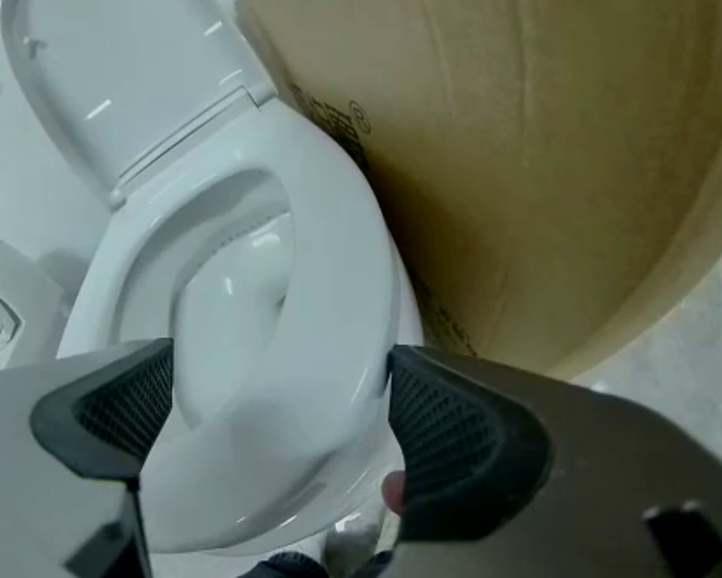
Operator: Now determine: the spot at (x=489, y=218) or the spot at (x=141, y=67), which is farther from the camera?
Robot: The spot at (x=141, y=67)
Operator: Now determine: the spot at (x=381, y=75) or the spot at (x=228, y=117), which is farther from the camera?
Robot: The spot at (x=228, y=117)
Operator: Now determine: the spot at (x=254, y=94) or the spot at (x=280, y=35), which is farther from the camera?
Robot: The spot at (x=254, y=94)
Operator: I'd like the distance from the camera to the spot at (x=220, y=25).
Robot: 0.231 m
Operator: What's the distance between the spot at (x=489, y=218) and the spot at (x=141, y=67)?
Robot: 0.524 m
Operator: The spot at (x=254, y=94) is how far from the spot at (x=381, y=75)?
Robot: 0.315 m
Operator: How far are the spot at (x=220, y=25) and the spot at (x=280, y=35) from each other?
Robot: 0.141 m
